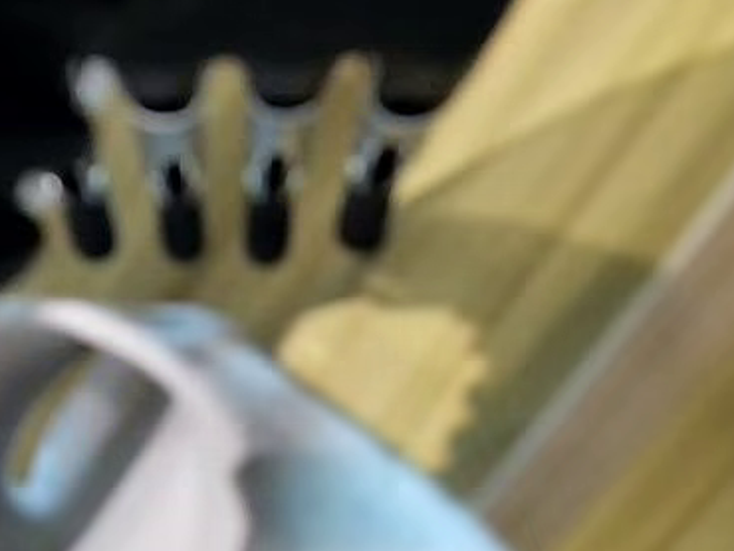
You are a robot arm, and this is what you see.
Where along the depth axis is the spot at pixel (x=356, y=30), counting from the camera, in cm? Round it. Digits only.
8
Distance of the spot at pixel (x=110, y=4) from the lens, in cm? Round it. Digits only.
6
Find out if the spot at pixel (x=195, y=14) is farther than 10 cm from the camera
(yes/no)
no
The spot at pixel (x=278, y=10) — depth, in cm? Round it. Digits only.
8
